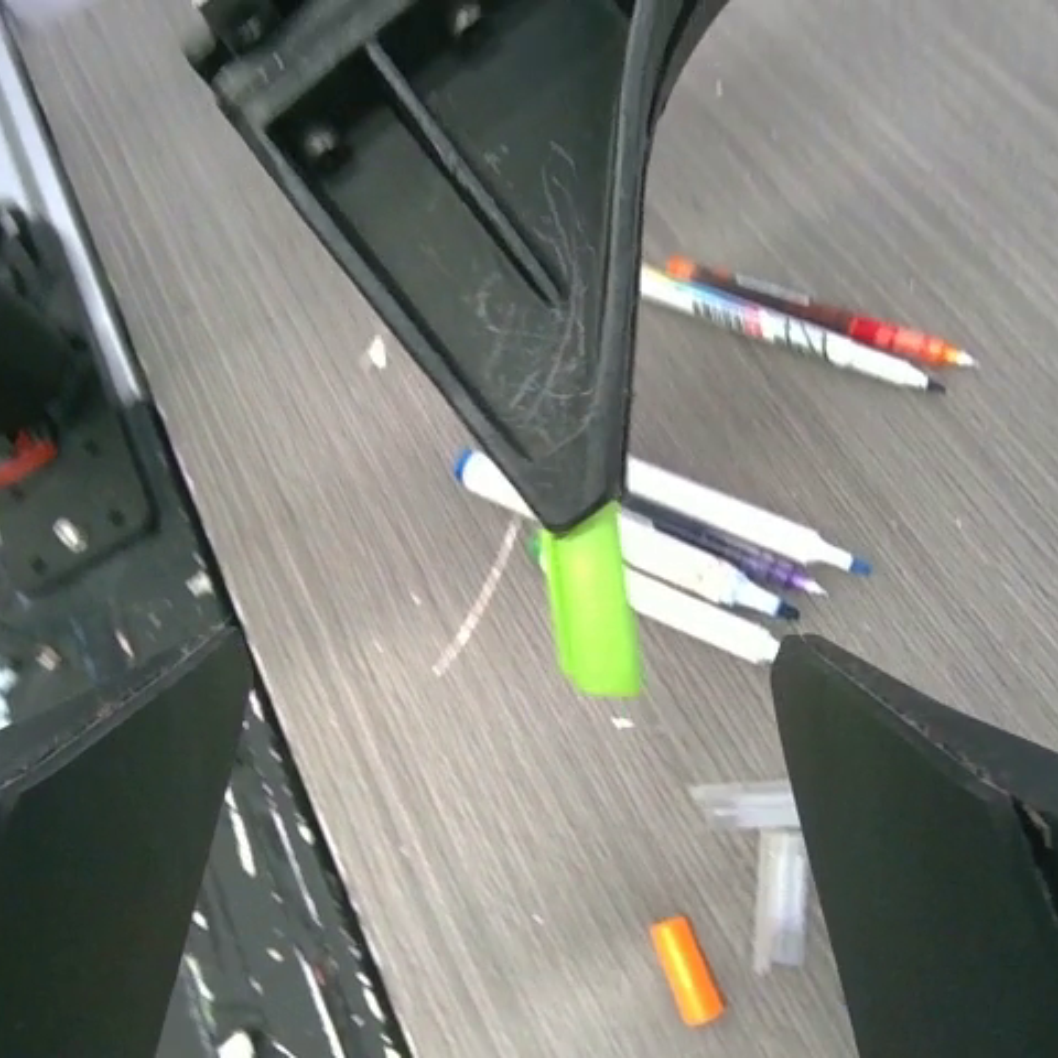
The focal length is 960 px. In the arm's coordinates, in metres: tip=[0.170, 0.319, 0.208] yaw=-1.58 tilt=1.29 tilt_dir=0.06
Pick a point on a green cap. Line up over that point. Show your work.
Green cap: pixel (583, 556)
Where the gripper would land: (646, 811)
Error right in the image ≈ 0.012 m, ignoring height (the point only appears left of the landing spot because of the viewpoint)
Error up in the image ≈ 0.017 m
Image right, in the arm's axes = (cos(yaw), sin(yaw)) = (cos(-1.58), sin(-1.58)) = (-0.009, -1.000)
Image up, in the arm's axes = (-sin(yaw), cos(yaw)) = (1.000, -0.009)
Move = error right · image right + error up · image up = 0.012 · (-0.009, -1.000) + 0.017 · (1.000, -0.009) = (0.017, -0.012) m
Target = tip + move = (0.170, 0.319) + (0.017, -0.012) = (0.187, 0.307) m
Length of the move = √(0.017² + (-0.012)²) = 0.021 m
Already lined up (within 0.02 m)? 0.021 ≥ 0.02, so no
